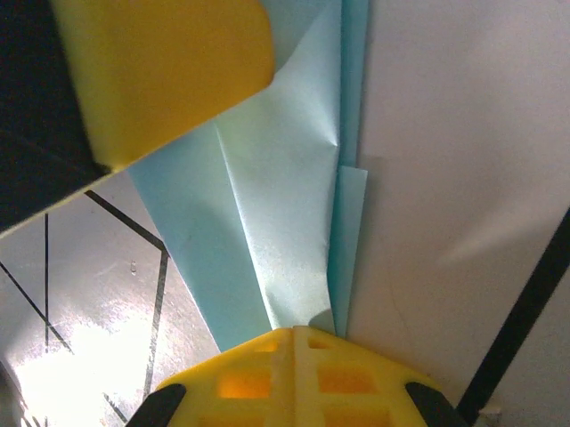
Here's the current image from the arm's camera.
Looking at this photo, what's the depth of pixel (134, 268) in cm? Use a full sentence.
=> Pixel (134, 268) sits 14.0 cm from the camera.
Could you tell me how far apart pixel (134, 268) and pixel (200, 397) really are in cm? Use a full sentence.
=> The distance of pixel (134, 268) from pixel (200, 397) is about 9.2 cm.
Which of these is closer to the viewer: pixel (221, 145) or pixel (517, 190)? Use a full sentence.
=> Of pixel (221, 145) and pixel (517, 190), the lower depth value goes to pixel (517, 190).
